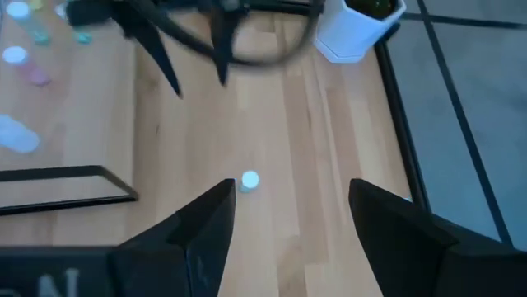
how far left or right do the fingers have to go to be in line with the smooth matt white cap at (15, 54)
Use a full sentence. Measured sideways from the fingers, the position of the smooth matt white cap at (15, 54) is 34.1 centimetres left.
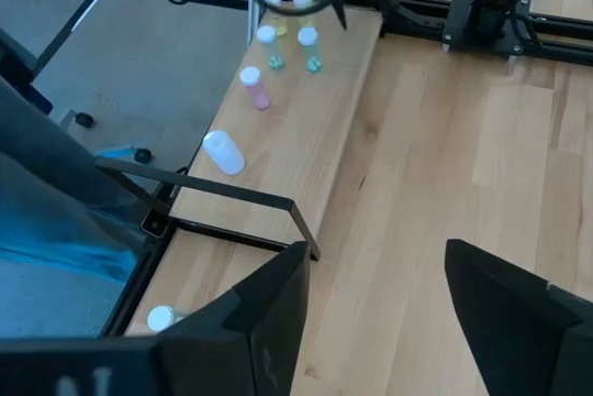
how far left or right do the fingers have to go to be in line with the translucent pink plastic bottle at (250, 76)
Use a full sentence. Measured sideways from the fingers, the position of the translucent pink plastic bottle at (250, 76) is 13.9 centimetres left.
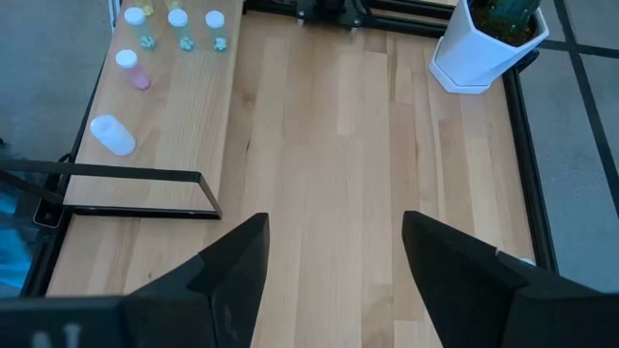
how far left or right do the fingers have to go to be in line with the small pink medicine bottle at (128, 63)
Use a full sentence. Measured sideways from the fingers, the position of the small pink medicine bottle at (128, 63) is 25.5 centimetres left.
